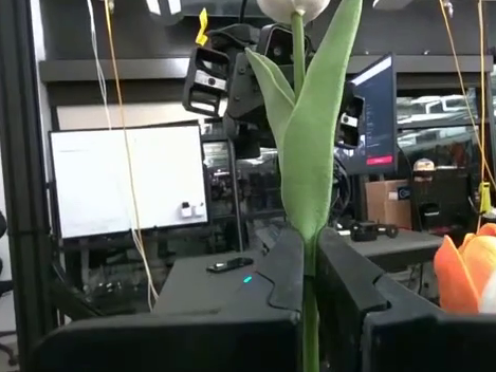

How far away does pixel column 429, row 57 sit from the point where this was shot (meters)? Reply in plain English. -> The z-distance from the camera to pixel column 429, row 57 is 3.55m.
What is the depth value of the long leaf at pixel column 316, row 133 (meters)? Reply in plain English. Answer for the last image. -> The camera sees the long leaf at pixel column 316, row 133 at a depth of 0.11m.
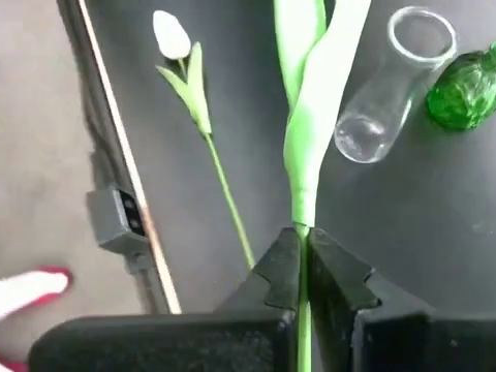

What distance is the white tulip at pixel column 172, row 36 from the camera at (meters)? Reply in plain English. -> The distance between the lens and the white tulip at pixel column 172, row 36 is 0.36m.
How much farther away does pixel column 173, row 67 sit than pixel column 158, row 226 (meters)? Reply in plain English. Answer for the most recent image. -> Depth-wise, pixel column 173, row 67 exceeds pixel column 158, row 226 by 0.06m.
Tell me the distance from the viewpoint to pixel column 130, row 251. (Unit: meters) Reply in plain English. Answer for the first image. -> Pixel column 130, row 251 is at a depth of 3.39m.
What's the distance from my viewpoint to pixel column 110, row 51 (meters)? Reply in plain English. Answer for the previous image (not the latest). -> Pixel column 110, row 51 appears at a camera distance of 3.21m.
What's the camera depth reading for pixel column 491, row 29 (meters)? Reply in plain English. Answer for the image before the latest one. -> The z-distance from the camera to pixel column 491, row 29 is 3.64m.
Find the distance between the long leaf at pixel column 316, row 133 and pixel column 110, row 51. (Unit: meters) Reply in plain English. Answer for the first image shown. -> The Euclidean distance from the long leaf at pixel column 316, row 133 to pixel column 110, row 51 measures 3.55m.
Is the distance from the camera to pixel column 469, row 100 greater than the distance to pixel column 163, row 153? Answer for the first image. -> Yes
